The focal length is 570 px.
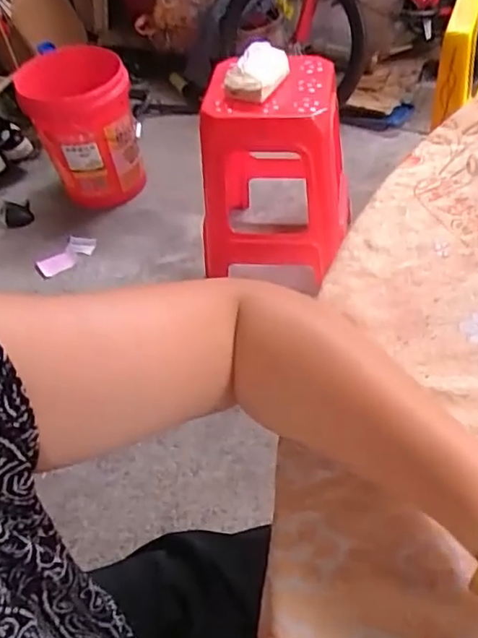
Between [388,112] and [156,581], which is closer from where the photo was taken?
[156,581]

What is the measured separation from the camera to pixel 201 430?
1.23 m

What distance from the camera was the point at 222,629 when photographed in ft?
1.61

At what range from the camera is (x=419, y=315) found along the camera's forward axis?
39.3 centimetres

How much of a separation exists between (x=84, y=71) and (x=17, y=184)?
1.312 ft

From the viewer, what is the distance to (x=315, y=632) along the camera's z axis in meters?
0.27

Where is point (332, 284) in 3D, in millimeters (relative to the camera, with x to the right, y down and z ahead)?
(70, -25, 427)

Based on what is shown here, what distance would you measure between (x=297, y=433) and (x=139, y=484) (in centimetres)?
92.5

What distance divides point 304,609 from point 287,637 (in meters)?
0.02

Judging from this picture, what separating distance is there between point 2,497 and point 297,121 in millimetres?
1074

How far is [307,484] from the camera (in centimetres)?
32.4

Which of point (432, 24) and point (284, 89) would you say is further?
point (432, 24)

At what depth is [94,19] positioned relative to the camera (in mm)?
1886

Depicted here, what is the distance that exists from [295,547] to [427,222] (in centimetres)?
28.5

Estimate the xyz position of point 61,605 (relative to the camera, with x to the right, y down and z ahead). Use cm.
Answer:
(-9.7, 15.6, 30.4)

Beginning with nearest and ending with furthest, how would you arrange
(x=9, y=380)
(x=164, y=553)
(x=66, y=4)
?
(x=9, y=380)
(x=164, y=553)
(x=66, y=4)

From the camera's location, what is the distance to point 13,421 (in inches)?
9.69

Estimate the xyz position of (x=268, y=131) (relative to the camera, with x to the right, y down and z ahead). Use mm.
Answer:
(63, -384, 1217)

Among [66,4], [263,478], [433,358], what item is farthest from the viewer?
[66,4]

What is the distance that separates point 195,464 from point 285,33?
138.9 centimetres

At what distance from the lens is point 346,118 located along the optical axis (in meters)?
1.97

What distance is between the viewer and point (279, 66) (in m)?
1.21

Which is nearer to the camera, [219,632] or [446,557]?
[446,557]
